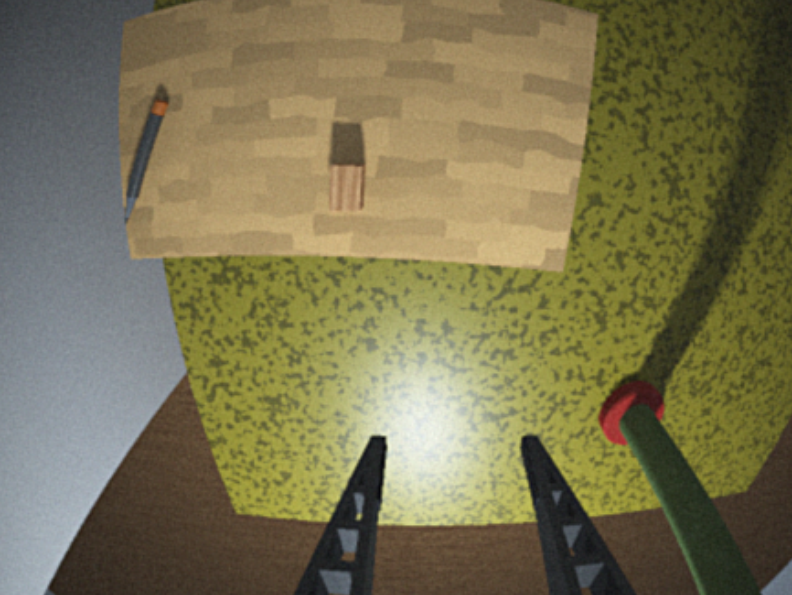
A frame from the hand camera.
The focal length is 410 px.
**The block vs the marker, closer to tool tip?**
block

**How far sideways must you move the gripper to be aligned with the spot at pixel column 727, row 163 in centimetres?**
right: 31.6

**Under 56 cm from my fingertips to the spot at pixel column 586, row 431? Write 1 for yes and 0 for no.**
1

**how much distance between gripper fingers and the spot at pixel column 721, row 226
Answer in centimetres. Number only.**
42.9

**Going 20 cm along the direction the fingers point: short of the spot at pixel column 727, row 163 still? Write 1 for yes and 0 for no.**
1

